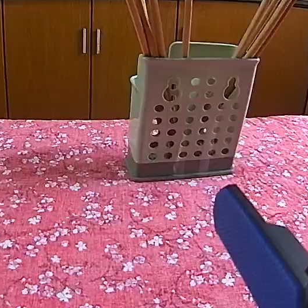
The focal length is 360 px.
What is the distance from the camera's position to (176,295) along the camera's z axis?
26.0cm

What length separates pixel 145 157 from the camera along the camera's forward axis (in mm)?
385

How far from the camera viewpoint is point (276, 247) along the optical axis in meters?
0.09

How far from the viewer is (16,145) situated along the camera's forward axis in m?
0.43

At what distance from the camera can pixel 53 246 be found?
0.946 feet

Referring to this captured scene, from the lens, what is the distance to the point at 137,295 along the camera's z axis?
257 mm

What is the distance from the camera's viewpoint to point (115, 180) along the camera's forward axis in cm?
39.1

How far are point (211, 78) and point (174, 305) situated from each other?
21.8 cm

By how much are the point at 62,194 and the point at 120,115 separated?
1287 millimetres

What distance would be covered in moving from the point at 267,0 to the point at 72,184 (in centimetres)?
28.1

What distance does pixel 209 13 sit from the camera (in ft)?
4.86

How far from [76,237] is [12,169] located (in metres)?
0.13

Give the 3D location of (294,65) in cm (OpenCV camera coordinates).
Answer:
(73.3, -41.3, 170.2)

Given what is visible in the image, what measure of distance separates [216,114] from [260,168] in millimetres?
110

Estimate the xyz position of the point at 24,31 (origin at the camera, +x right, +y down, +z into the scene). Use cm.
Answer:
(-52.1, -49.8, 133.9)

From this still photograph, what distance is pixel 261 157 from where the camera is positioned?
466 millimetres

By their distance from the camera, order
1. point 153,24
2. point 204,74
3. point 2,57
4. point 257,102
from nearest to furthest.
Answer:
point 153,24, point 204,74, point 2,57, point 257,102

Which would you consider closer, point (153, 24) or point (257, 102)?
point (153, 24)

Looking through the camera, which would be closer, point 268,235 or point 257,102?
point 268,235

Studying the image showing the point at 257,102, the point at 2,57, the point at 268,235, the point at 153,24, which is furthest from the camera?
the point at 257,102

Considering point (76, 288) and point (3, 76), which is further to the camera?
point (3, 76)

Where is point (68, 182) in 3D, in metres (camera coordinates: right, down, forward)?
(-0.090, 0.032, 0.375)

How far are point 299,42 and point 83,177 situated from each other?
160.7cm
